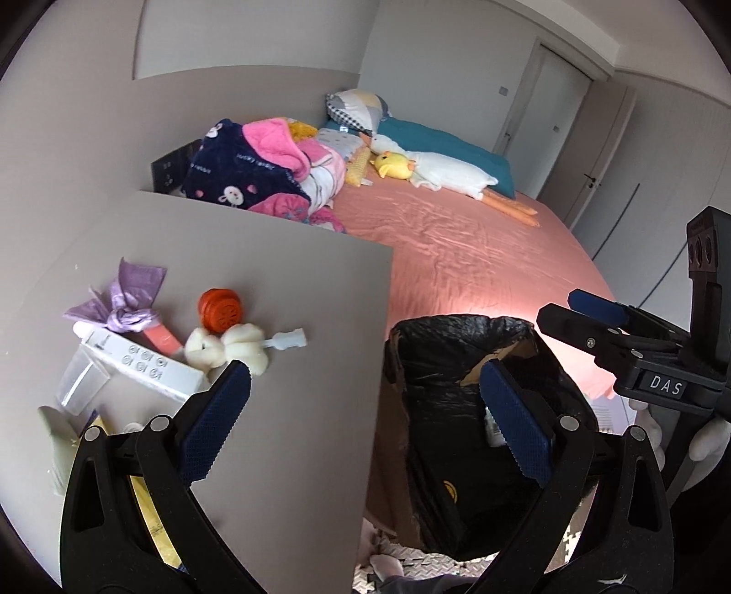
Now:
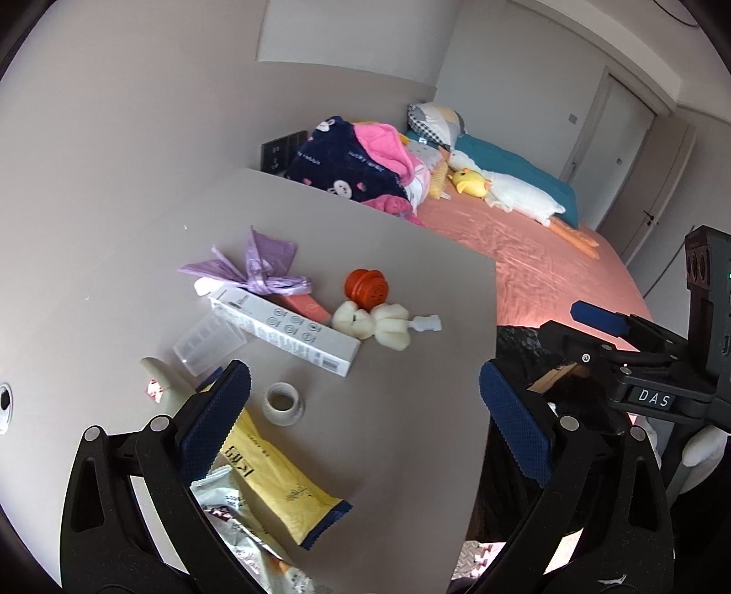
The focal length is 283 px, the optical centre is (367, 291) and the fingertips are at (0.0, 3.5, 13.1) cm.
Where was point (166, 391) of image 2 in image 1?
[50, 437]
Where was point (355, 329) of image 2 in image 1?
[203, 358]
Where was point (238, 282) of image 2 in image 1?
[103, 322]
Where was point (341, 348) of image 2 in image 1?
[184, 382]
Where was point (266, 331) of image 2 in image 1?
[124, 369]
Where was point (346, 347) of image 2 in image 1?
[189, 381]
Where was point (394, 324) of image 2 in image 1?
[241, 348]
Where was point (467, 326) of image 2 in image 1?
[342, 334]
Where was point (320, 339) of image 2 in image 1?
[166, 375]
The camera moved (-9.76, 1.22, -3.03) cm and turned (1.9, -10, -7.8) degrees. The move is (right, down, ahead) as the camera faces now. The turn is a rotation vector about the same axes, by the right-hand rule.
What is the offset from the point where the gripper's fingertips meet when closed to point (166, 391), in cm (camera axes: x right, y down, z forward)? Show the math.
Same point in image 1: (50, 437)
Lens distortion: too large to triangulate
Depth by eye: about 14.7 cm
Right of the camera: about -13.6 cm
Down from the camera: about 6.8 cm
Offset = (right, down, depth) - fingertips = (-13.6, 6.8, 14.7) - (0.0, 3.5, 13.1) = (-13.6, 3.3, 1.6) cm
Between the fingers? no
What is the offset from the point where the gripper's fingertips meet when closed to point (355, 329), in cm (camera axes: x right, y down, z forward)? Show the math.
Same point in image 1: (203, 358)
Lens distortion: too large to triangulate
Depth by eye: about 25.7 cm
Right of the camera = (x - centre x) * depth / focal length = (355 - 367) * 25.7 / 283 = -1.1 cm
Down from the camera = (y - centre y) * depth / focal length = (329 - 291) * 25.7 / 283 = 3.5 cm
Offset = (right, down, depth) - fingertips = (-1.1, 3.5, 25.7) - (0.0, 3.5, 13.1) = (-1.1, 0.0, 12.6) cm
Between the fingers? no
